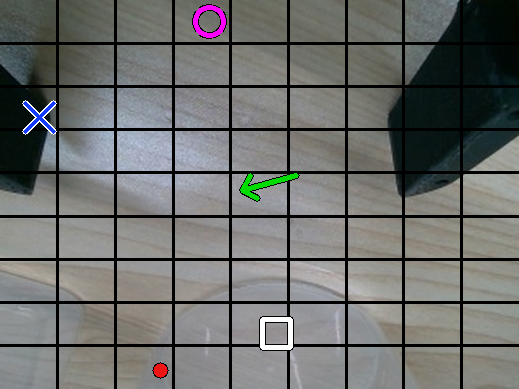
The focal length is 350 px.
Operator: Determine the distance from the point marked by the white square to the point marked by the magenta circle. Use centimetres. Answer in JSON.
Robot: {"result_cm": 10.5}
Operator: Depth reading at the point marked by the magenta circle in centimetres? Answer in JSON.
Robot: {"result_cm": 8.6}
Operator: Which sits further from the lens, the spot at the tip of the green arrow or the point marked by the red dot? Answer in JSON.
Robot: {"result": "point marked by the red dot"}
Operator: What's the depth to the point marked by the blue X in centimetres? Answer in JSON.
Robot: {"result_cm": 9.0}
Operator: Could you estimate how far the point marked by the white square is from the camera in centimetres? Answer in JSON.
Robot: {"result_cm": 13.0}
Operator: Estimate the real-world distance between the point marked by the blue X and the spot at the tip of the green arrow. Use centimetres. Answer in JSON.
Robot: {"result_cm": 5.8}
